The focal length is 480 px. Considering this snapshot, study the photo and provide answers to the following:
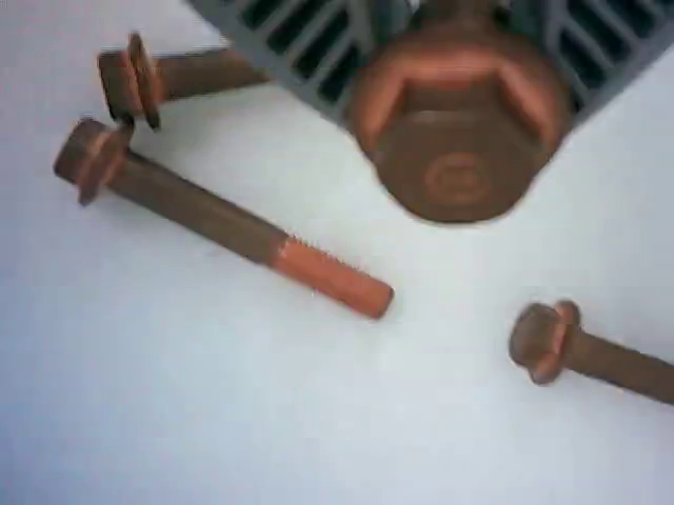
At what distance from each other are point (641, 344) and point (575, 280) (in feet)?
0.13

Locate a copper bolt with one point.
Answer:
(458, 130)

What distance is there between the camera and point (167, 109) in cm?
23.8

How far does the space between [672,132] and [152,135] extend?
0.24 m

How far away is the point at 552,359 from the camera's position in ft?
0.61

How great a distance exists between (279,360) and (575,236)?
149 millimetres

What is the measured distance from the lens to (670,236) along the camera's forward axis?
0.21 m

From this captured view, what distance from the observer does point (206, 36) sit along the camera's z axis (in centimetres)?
23.2

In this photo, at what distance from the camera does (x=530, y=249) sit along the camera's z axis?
21.8 centimetres

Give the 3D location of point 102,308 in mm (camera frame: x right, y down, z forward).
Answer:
(-113, 32, 244)

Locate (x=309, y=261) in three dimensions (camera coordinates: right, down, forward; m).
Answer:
(-0.007, 0.006, 0.203)

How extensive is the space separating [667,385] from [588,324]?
3.8 cm

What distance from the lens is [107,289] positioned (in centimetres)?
24.4

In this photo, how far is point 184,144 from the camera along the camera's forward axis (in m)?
0.24

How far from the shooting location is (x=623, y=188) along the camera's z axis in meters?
0.21
